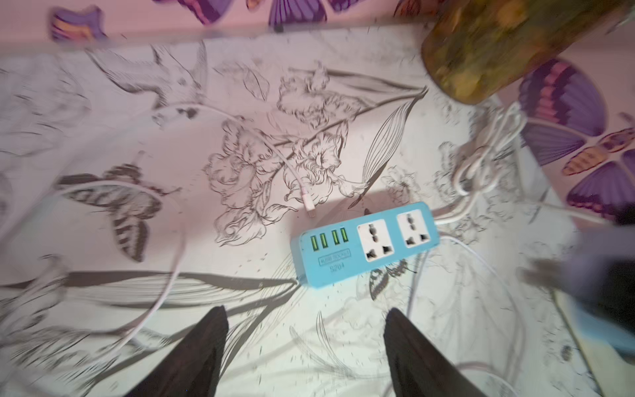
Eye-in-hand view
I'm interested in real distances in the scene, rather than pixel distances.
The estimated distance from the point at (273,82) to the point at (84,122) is 18.8 cm.
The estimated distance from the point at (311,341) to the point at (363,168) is 18.6 cm.
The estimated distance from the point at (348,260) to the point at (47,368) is 23.1 cm.
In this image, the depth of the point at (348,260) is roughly 20.6 cm.
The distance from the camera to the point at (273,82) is 27.4 cm.
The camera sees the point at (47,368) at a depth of 15.3 cm.
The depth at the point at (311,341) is 20.7 cm.
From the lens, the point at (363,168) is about 27.8 cm away.
